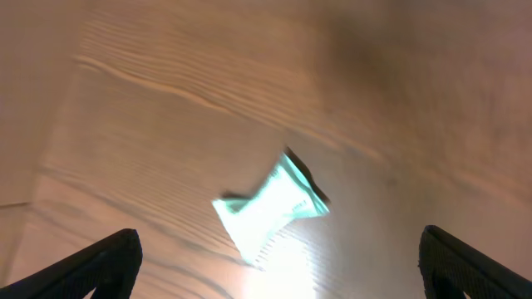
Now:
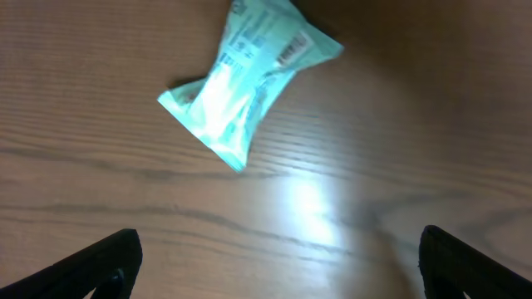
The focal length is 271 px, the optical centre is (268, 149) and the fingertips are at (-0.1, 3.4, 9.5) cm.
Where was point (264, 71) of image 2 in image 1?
[283, 212]
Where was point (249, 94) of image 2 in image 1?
[271, 221]
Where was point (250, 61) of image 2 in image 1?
[276, 204]
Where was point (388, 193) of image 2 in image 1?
out of view
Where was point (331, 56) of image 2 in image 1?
[321, 214]
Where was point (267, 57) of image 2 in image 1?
[286, 206]
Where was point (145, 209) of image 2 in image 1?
[173, 266]
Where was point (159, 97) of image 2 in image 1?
[213, 201]
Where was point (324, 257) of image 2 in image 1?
out of view
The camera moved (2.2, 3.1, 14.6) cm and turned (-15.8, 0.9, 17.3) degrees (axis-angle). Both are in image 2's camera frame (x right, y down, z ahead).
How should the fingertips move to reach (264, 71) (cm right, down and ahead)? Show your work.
Match in image 1: (283, 212)
Lens distortion: small
Without the rotation = (283, 212) rotated by (15.8, -0.9, -17.3) degrees = (285, 131)
Shift in y = 131 - 71 = 60 px
Pixels from centre = 131 - 149 = -18 px
Depth = (focal length × move down - pixels from centre × move ahead) / shift = (271 × 3.1 - (-18) × 14.6) / 60 = (840.1 - (-262.8)) / 60 = 1102.9 / 60 = 18.4 cm
Right of the camera = (x - centre x) × depth / focal length = (264 - 268) × 18.4 / 271 = -0.3 cm
Down from the camera = (y - centre y) × depth / focal length = (71 - 149) × 18.4 / 271 = -5.3 cm
From the fingertips = (right, down, depth) - fingertips = (-0.3, -5.3, 18.4) - (-0.1, 3.4, 9.5) = (-0.2, -8.7, 8.9) cm
Between the fingers? no
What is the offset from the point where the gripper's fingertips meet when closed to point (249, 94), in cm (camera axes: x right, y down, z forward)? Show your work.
Match in image 1: (271, 221)
Lens distortion: small
Without the rotation = (271, 221) rotated by (15.8, -0.9, -17.3) degrees = (276, 142)
Shift in y = 142 - 94 = 48 px
Pixels from centre = 142 - 149 = -7 px
Depth = (focal length × move down - pixels from centre × move ahead) / shift = (271 × 3.1 - (-7) × 14.6) / 48 = (840.1 - (-102.2)) / 48 = 942.3 / 48 = 19.6 cm
Right of the camera = (x - centre x) × depth / focal length = (249 - 268) × 19.6 / 271 = -1.4 cm
Down from the camera = (y - centre y) × depth / focal length = (94 - 149) × 19.6 / 271 = -4.0 cm
From the fingertips = (right, down, depth) - fingertips = (-1.4, -4.0, 19.6) - (-0.1, 3.4, 9.5) = (-1.3, -7.4, 10.1) cm
Between the fingers? no
